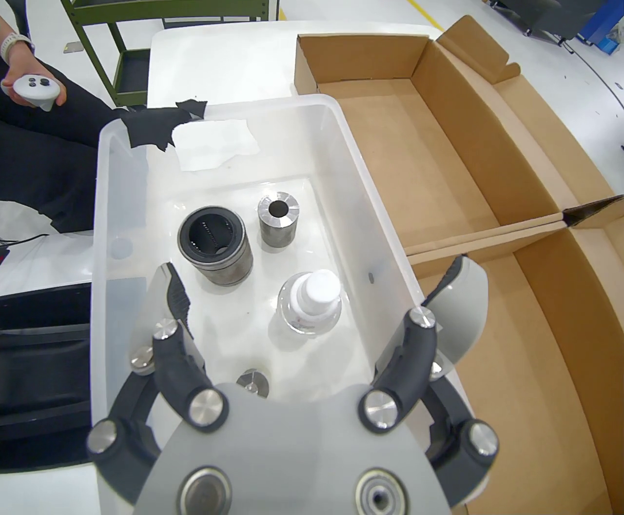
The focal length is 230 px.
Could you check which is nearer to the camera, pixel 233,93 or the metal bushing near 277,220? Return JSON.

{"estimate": "metal bushing near 277,220"}

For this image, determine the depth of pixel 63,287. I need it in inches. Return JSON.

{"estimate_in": 16.6}

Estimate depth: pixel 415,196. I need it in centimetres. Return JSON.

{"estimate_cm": 29.0}

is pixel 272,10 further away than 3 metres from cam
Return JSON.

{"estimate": false}

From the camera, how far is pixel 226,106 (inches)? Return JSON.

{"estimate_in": 7.5}

